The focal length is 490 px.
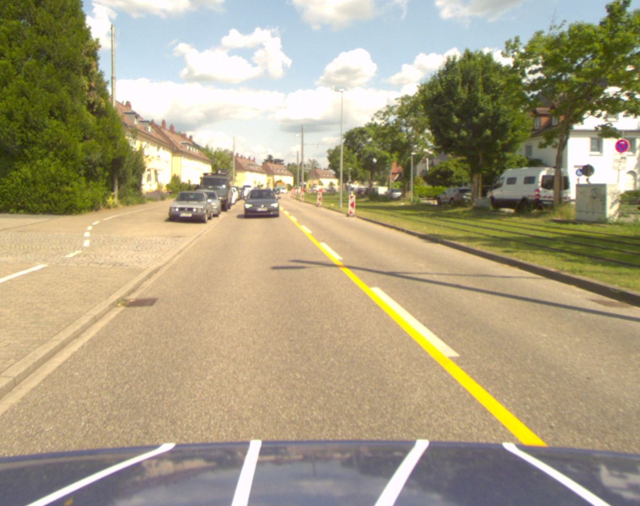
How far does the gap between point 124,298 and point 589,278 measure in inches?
311

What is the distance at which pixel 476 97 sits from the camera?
1255 inches

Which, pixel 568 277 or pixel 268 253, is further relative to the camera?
pixel 268 253

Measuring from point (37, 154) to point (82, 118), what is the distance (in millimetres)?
2758

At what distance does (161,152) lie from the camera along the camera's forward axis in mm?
52729

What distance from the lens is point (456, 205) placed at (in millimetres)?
38183

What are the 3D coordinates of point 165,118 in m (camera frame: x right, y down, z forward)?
(-23.76, -20.15, 70.25)

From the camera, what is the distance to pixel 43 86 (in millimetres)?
20469

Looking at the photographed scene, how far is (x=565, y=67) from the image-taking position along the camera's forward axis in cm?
2278

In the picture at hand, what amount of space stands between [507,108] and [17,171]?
2761 centimetres

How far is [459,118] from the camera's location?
32026mm

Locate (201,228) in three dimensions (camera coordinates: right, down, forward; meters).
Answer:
(-4.84, -0.97, 19.20)

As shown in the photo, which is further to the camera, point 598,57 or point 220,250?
point 598,57

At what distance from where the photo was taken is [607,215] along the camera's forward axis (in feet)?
71.6

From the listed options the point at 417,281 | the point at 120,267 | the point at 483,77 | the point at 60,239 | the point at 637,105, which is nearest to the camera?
the point at 417,281

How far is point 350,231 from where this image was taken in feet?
59.9

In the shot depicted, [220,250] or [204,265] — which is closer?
[204,265]

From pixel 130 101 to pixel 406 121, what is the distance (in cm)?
3100

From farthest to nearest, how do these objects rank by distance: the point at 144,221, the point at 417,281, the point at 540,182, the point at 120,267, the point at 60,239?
the point at 540,182
the point at 144,221
the point at 60,239
the point at 120,267
the point at 417,281

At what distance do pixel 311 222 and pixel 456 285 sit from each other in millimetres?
13627

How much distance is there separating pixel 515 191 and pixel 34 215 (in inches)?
1034

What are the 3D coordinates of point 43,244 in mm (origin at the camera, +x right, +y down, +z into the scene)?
(-7729, -220, 12835)

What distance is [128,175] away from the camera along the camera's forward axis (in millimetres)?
29573
